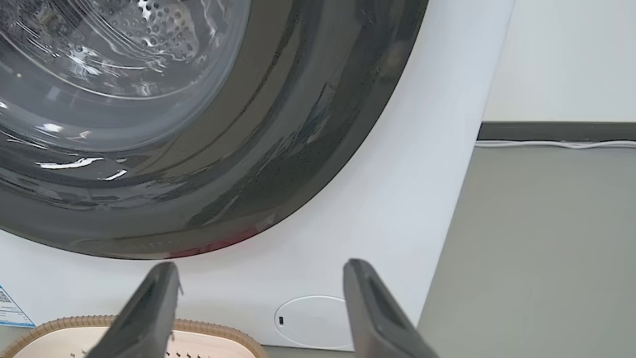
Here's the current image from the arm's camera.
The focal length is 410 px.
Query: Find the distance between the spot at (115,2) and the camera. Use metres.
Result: 0.310
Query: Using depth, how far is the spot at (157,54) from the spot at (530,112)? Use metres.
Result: 0.807
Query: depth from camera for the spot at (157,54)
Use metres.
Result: 0.328
